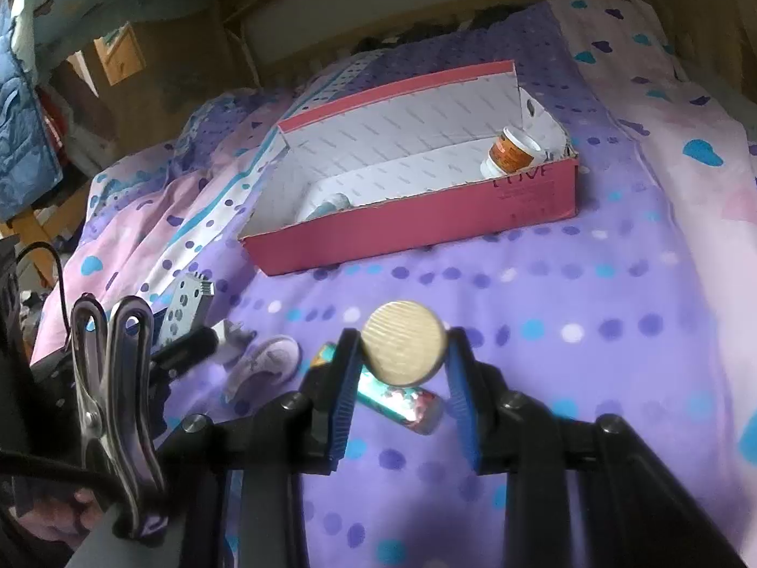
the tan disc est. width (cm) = 2.8
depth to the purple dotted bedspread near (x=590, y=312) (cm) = 15.0
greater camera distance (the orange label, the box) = box
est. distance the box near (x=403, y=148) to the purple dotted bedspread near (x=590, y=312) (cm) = 28.5
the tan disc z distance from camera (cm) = 11.2
